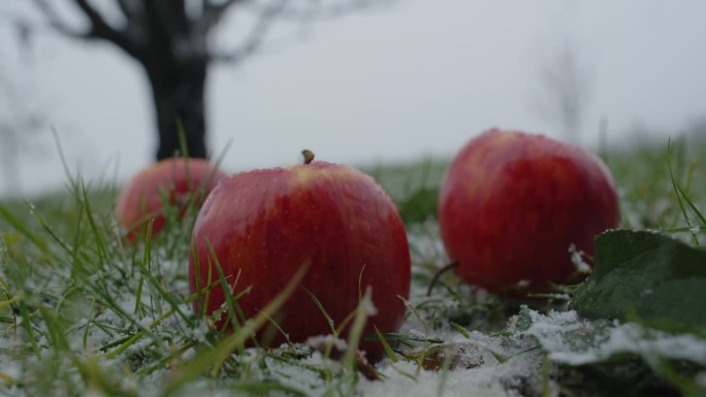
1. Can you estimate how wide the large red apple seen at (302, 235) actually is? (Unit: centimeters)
7.7 cm.
